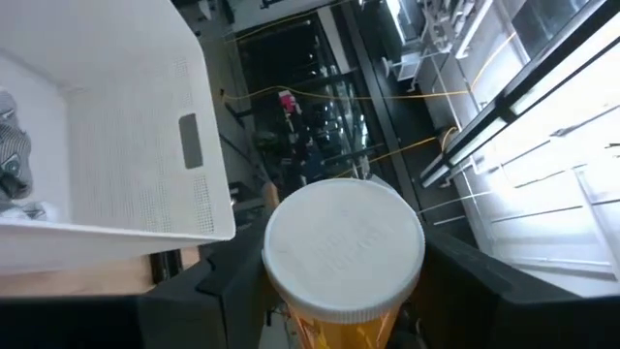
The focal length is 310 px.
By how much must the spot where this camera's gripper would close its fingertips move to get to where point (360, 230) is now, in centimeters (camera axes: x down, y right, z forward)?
(-0.5, 0.3, -2.5)

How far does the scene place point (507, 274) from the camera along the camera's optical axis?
66 mm

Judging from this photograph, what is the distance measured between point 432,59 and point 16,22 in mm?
4602

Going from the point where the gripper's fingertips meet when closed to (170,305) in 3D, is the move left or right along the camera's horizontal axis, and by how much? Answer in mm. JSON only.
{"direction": "left", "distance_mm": 29}

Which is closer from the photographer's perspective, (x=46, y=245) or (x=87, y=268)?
(x=46, y=245)

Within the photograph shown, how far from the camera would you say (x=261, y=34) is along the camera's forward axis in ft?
17.35

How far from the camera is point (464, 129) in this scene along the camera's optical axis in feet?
8.40

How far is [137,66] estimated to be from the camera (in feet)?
1.50

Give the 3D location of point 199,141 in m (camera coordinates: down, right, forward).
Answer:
(-0.051, -0.157, 0.434)

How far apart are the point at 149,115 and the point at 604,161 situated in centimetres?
291.3

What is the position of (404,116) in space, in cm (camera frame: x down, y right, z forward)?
(-91.8, 139.8, 474.1)

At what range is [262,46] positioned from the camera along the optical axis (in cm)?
523.5

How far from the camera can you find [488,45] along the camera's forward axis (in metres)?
3.08

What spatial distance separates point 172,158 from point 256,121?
15.246 feet

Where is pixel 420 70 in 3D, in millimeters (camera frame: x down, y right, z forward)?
(-1595, 1620, 4650)

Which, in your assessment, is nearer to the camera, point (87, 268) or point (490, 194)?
point (87, 268)

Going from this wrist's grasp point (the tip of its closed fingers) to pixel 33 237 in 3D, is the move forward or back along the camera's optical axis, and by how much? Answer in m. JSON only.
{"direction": "forward", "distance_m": 0.053}

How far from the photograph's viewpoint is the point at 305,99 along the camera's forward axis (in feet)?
16.14

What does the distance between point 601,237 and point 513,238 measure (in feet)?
4.17

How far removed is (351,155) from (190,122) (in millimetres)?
4313

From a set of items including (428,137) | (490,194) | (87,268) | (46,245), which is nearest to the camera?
(46,245)

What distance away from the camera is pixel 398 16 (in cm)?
426.6

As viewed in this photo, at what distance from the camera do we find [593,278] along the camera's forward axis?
2613 mm

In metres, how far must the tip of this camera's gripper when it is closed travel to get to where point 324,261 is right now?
0.03

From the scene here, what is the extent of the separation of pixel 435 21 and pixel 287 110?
2.21 meters

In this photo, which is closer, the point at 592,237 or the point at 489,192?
the point at 592,237

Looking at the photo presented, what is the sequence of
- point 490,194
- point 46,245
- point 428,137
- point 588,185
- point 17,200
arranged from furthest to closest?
point 428,137 → point 490,194 → point 588,185 → point 17,200 → point 46,245
